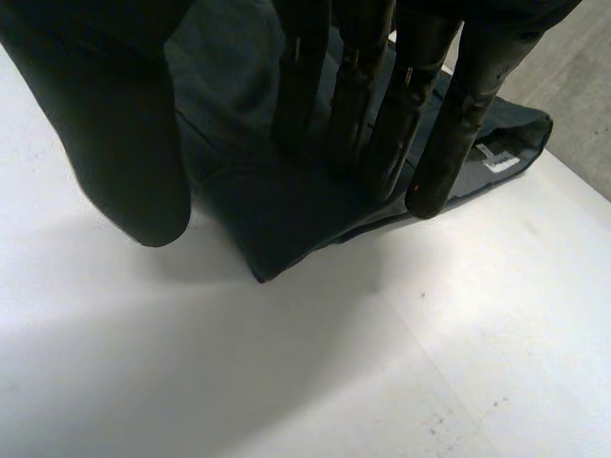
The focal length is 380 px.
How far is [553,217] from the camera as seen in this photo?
335mm

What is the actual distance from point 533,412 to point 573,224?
0.883ft

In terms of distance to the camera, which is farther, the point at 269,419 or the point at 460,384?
the point at 460,384

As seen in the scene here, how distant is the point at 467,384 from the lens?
0.146 meters

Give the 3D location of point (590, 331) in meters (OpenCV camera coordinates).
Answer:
(0.171, 0.063, 0.220)

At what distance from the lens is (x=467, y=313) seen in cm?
17.6

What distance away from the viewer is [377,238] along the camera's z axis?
0.595 feet

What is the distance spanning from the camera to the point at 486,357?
0.161 m

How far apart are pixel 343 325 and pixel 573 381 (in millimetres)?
128

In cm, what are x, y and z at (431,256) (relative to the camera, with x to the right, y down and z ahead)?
(6.7, 1.6, 19.5)

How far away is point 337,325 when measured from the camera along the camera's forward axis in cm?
13.8

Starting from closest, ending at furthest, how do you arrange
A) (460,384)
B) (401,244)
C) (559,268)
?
(460,384) < (401,244) < (559,268)

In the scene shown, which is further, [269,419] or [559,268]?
[559,268]

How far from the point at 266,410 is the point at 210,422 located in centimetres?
1.7

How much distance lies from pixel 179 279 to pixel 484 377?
0.416ft

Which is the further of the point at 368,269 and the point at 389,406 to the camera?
the point at 368,269

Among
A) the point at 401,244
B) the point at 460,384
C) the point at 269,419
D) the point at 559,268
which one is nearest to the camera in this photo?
the point at 269,419

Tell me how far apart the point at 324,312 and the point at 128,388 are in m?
0.068

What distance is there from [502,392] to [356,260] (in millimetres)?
80

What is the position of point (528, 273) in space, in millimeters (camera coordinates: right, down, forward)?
(141, 30, 232)

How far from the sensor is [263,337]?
0.405 ft

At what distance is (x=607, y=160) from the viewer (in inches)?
20.56

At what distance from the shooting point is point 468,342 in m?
0.163
